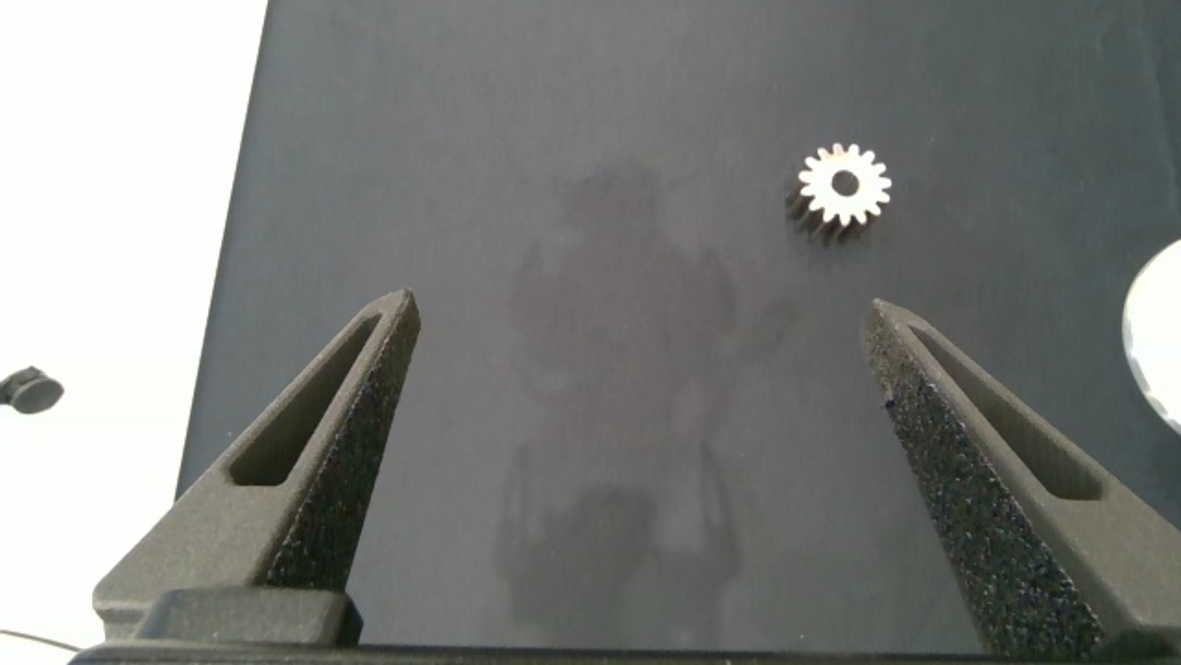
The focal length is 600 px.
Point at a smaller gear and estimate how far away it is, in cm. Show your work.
Pixel: (838, 194)
Edge pixels: (802, 173), (879, 208)
Size in pixels = sqrt((879 - 802)**2 + (208 - 173)**2) = 85 px
Real size ~ 4.6 cm
Distance = focal length * real size / size in pixels = 600 * 4.6 / 85 = 32.5 cm
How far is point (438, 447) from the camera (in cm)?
34.1
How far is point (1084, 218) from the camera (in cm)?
35.8
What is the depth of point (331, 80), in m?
0.400
